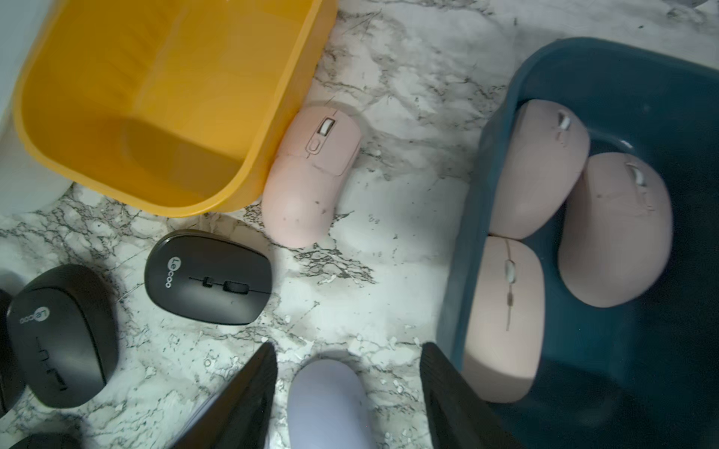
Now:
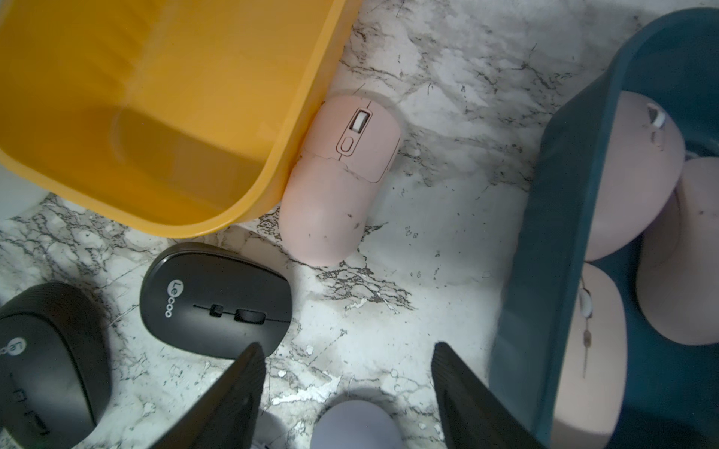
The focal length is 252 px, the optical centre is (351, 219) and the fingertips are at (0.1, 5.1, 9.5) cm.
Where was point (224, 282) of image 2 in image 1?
[215, 260]
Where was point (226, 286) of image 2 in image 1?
[217, 262]
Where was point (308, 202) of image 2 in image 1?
[283, 193]
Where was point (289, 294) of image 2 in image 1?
[270, 271]
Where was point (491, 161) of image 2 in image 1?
[440, 159]
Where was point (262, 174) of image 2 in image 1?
[242, 167]
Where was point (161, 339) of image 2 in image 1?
[161, 307]
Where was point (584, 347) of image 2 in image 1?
[508, 306]
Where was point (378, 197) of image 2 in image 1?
[344, 189]
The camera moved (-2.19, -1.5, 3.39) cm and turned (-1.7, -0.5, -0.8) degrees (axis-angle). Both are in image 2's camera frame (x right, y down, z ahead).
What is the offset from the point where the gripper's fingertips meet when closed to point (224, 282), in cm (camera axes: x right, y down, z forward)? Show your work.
Match in image 1: (215, 260)
Lens distortion: small
Without the rotation = (215, 260) rotated by (1.7, 0.5, 0.8) degrees = (218, 250)
Disparity in y = 250 - 282 = -32 px
Pixels from centre = 250 - 219 = 31 px
Depth = (focal length × move down - pixels from centre × move ahead) / disparity = (252 × (-1.5) - 31 × 3.39) / (-32) = (-378 - 105.09) / (-32) = -483.09 / (-32) = 15.1 cm
Right of the camera ≈ -7.6 cm
Down from the camera ≈ 3.5 cm
From the fingertips = (right, down, depth) - fingertips = (-7.6, 3.5, 15.1) - (0.1, 5.1, 9.5) = (-7.7, -1.6, 5.6) cm
Between the fingers? no
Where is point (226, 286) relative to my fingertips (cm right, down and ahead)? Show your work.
Match in image 1: (217, 262)
Lens distortion: small
Without the rotation = (217, 262) rotated by (1.7, 0.5, 0.8) degrees = (220, 252)
Disparity in y = 252 - 286 = -34 px
Pixels from centre = 252 - 219 = 33 px
Depth = (focal length × move down - pixels from centre × move ahead) / disparity = (252 × (-1.5) - 33 × 3.39) / (-34) = (-378 - 111.87) / (-34) = -489.87 / (-34) = 14.4 cm
Right of the camera ≈ -7.1 cm
Down from the camera ≈ 3.6 cm
From the fingertips = (right, down, depth) - fingertips = (-7.1, 3.6, 14.4) - (0.1, 5.1, 9.5) = (-7.2, -1.5, 4.9) cm
Between the fingers? no
